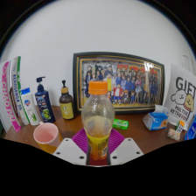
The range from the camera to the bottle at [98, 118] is 8.8 cm.
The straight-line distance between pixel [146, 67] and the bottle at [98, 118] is 47.6 cm.
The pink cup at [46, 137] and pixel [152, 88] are 62.7 cm apart.
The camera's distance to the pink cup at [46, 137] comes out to 20.2 cm.
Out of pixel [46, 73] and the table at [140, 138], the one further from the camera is pixel [46, 73].
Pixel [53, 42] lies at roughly 36.2 cm from the camera.
